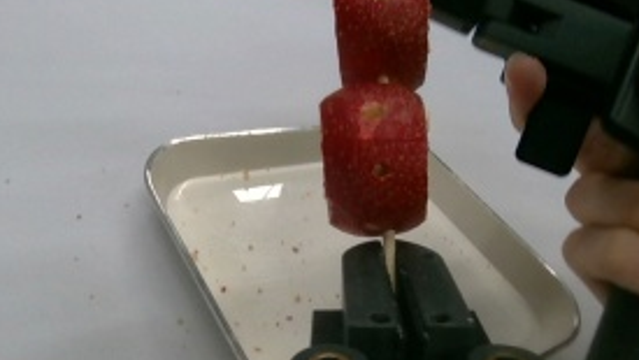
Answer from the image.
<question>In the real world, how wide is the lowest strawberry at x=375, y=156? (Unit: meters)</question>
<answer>About 0.019 meters across.</answer>
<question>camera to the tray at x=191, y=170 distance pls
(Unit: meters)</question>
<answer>Approximately 0.220 meters.</answer>
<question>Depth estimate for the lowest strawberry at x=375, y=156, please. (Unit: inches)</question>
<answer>Maybe 3.5 inches.</answer>
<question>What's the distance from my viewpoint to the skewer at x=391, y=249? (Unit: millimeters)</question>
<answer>The depth is 98 millimeters.</answer>
